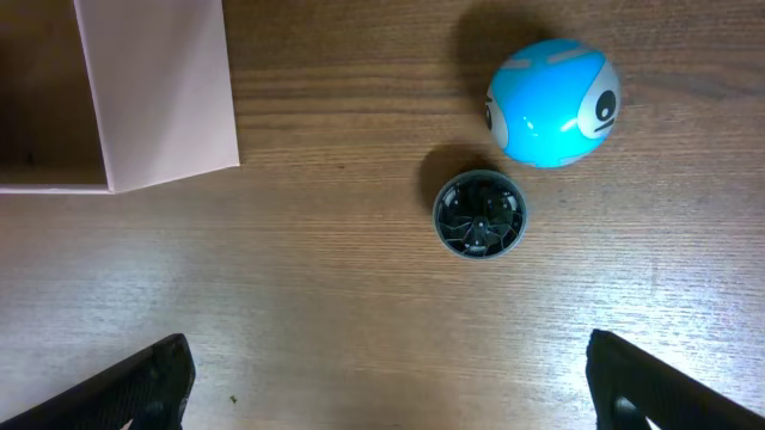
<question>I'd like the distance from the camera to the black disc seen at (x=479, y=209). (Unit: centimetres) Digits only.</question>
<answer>21.5</answer>
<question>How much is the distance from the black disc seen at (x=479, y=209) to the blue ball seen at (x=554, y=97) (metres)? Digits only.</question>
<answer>0.070</answer>
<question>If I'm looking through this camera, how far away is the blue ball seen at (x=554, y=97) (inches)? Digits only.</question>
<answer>6.6</answer>
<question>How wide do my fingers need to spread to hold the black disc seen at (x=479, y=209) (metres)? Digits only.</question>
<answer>0.050</answer>
